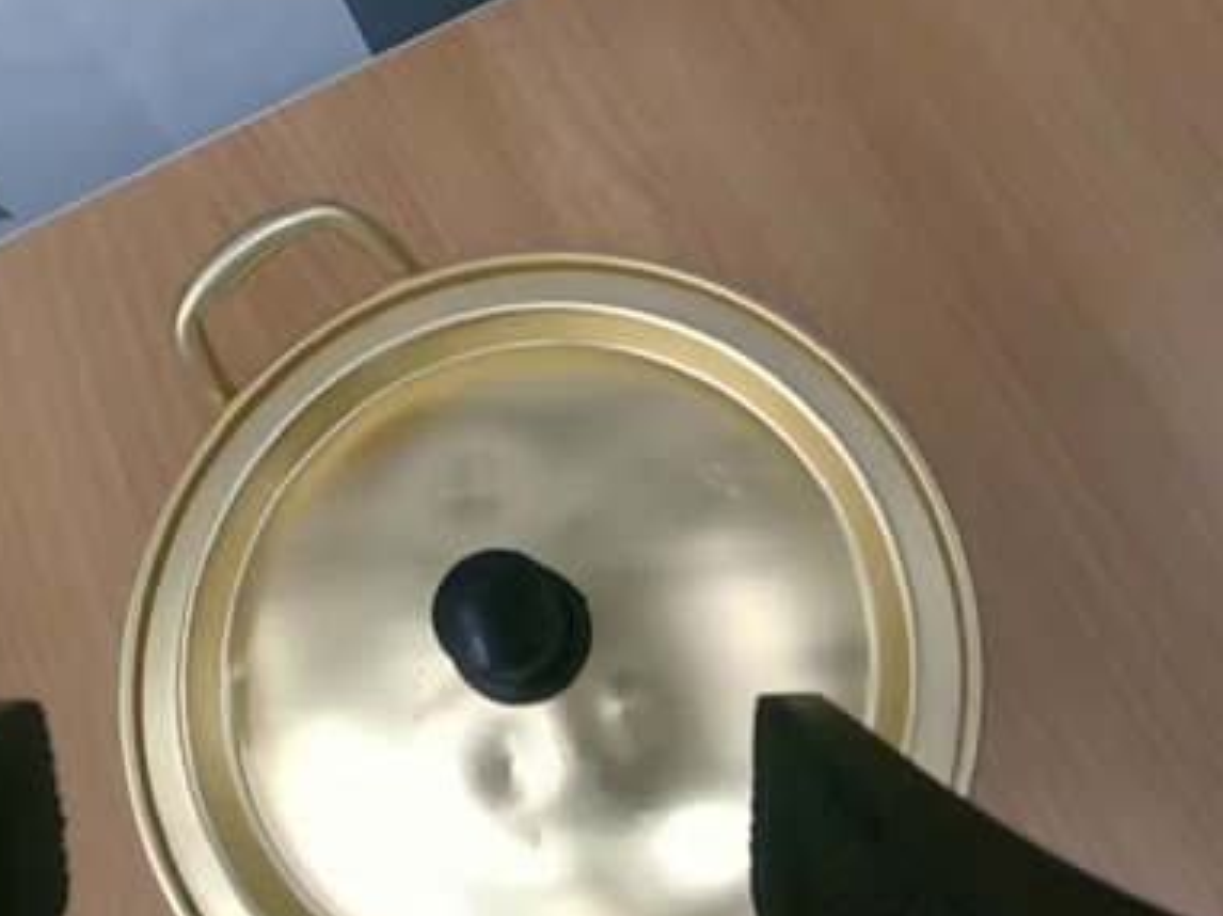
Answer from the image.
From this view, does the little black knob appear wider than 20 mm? Yep.
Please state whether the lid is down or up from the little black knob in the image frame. Down.
